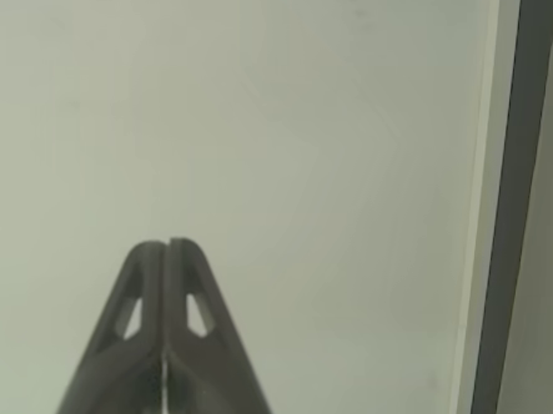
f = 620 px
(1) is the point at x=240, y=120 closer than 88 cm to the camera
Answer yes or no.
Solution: Yes
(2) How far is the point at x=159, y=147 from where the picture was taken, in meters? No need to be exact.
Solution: About 0.36 m
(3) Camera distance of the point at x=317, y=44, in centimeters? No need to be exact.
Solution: About 37 cm
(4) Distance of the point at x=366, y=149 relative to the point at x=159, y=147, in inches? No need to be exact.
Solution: About 5 in
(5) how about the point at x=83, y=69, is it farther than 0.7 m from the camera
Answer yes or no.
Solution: No
